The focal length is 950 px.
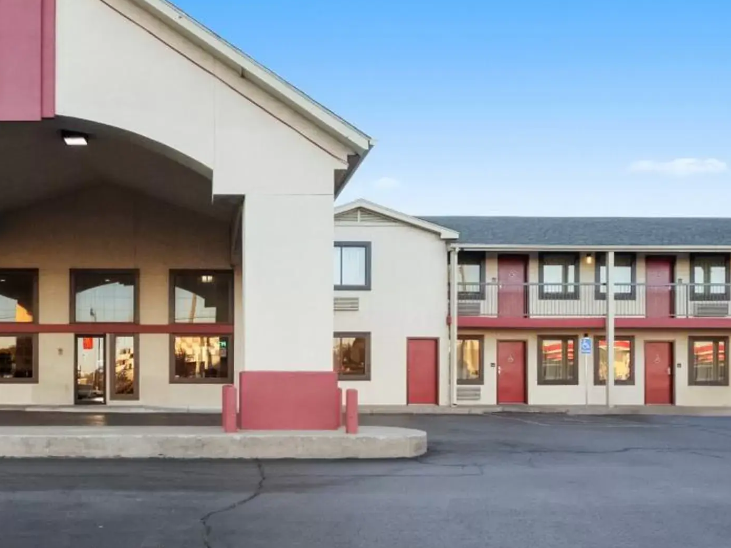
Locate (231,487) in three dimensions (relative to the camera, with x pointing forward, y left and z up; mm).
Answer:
(11448, 1631, -2599)

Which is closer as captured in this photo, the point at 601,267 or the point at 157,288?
the point at 157,288

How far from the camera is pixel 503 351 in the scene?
1212 inches

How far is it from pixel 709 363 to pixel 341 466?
69.9 ft

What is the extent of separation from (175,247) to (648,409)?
14887mm

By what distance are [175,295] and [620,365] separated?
14464mm

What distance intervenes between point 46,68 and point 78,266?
1145 centimetres

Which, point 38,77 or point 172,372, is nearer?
point 38,77

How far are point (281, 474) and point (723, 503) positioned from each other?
17.3ft

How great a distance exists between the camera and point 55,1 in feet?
49.1

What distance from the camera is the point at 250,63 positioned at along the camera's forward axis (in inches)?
598

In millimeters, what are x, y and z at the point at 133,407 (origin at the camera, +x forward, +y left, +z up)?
(25346, 6331, -3662)

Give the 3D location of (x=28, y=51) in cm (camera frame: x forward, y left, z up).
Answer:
(1475, 547, 364)

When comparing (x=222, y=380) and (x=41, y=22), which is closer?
(x=41, y=22)

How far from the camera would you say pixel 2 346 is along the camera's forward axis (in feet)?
83.2

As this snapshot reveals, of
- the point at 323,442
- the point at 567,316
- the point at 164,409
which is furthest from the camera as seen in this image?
the point at 567,316

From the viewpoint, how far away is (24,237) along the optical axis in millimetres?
25221

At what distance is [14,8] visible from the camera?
14721 mm

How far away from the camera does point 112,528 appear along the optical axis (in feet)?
28.2

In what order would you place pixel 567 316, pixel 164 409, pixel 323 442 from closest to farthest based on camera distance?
pixel 323 442
pixel 164 409
pixel 567 316

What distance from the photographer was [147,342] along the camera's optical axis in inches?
1023

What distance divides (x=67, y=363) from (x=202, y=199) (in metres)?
6.50

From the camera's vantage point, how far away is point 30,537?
26.4ft
